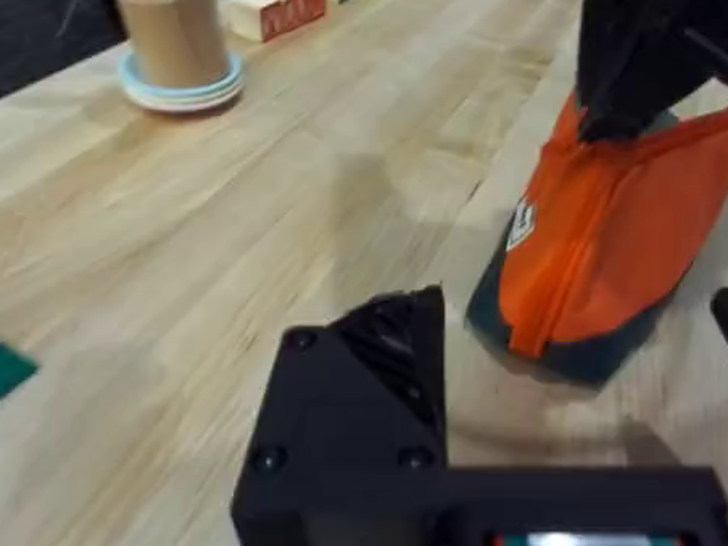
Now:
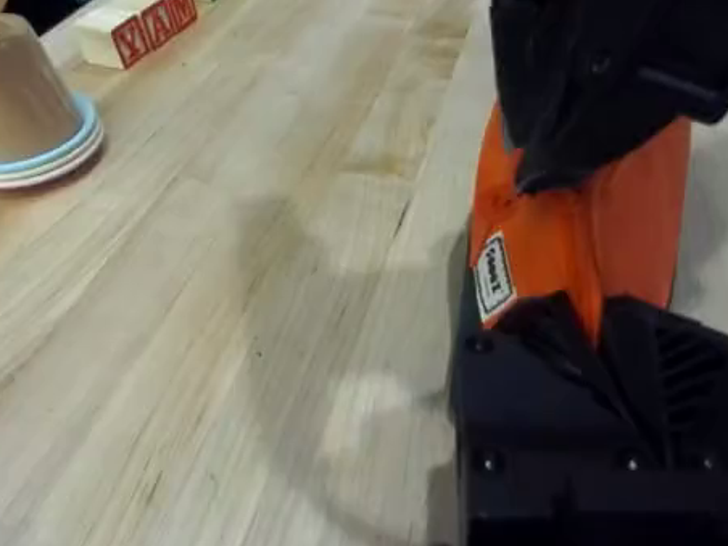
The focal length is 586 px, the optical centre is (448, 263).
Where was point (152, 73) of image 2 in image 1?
[284, 49]
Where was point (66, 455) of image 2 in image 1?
[189, 302]
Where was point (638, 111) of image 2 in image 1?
[687, 70]
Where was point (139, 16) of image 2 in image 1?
[282, 2]
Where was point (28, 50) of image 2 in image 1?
[208, 4]
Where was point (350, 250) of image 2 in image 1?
[428, 205]
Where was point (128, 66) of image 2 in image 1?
[265, 40]
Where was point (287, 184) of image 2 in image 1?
[383, 148]
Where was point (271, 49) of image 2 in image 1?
[383, 47]
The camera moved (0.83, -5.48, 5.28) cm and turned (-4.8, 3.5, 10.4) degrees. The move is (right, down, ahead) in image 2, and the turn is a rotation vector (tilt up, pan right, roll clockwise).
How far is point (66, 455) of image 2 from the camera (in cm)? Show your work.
In image 1: (189, 302)
Lens distortion: small
Corrected for the turn = (189, 302) rotated by (4.8, -3.5, -10.4) degrees = (154, 304)
Parallax in y = 304 − 455 = -151 px
Pixels from centre = 304 − 263 = 41 px
Depth = (focal length × move down − pixels from centre × move ahead) ÷ parallax = (586 × (-5.48) − 41 × 5.28) ÷ (-151) = (-3211.28 − 216.48) ÷ (-151) = -3427.76 ÷ (-151) = 22.7 cm
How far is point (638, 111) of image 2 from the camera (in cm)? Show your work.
In image 1: (687, 70)
Lens distortion: small
Corrected for the turn = (687, 70) rotated by (4.8, -3.5, -10.4) degrees = (610, -19)
Parallax in y = -19 − 111 = -130 px
Pixels from centre = -19 − 263 = -282 px
Depth = (focal length × move down − pixels from centre × move ahead) ÷ parallax = (586 × (-5.48) − (-282) × 5.28) ÷ (-130) = (-3211.28 − (-1488.96)) ÷ (-130) = -1722.32 ÷ (-130) = 13.2 cm
